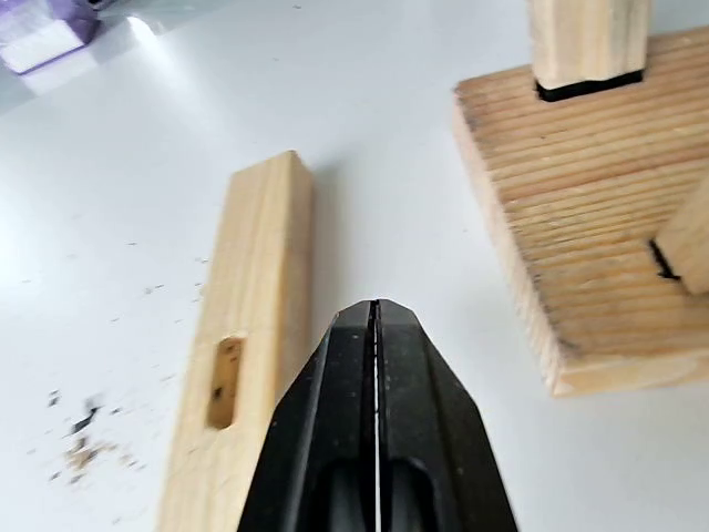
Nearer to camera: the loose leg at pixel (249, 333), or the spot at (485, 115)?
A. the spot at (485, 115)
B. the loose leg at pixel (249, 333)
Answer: B
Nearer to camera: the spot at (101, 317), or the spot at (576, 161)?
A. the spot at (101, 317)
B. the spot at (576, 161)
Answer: B
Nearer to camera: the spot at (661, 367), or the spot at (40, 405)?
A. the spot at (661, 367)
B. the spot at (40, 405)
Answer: A
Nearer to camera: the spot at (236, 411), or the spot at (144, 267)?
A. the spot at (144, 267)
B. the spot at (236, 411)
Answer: B
